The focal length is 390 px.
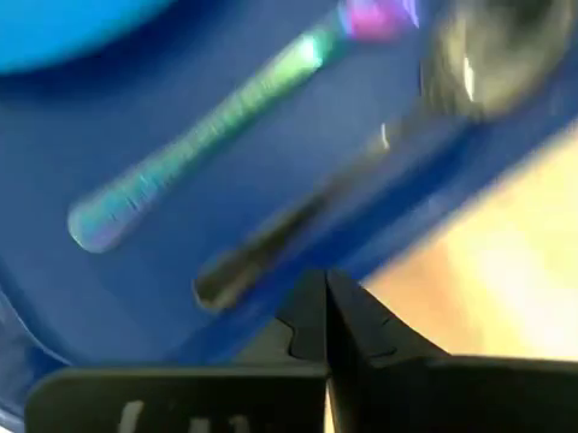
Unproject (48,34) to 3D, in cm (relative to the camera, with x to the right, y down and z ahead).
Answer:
(-9.1, -6.9, 14.6)

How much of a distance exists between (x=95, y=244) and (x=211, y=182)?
0.181ft

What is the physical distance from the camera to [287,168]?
6.11 inches

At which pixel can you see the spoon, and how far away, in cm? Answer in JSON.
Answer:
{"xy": [371, 149], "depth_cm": 15.2}

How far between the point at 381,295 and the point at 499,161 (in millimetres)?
66

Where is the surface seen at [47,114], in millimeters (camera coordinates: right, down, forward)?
(-100, -42, 160)

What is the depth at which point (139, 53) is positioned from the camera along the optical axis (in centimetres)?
15.6

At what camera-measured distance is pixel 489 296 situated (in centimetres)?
14.8

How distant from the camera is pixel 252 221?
15.7 centimetres

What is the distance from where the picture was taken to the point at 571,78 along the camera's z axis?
145 millimetres

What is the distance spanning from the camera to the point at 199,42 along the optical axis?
15.5cm

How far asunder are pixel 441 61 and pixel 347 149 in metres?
0.048

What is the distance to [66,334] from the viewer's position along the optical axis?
0.532 feet

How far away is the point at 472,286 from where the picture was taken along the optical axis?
14.8 cm

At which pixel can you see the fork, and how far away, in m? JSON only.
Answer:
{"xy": [228, 120], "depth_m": 0.155}

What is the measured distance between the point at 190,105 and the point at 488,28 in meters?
0.116
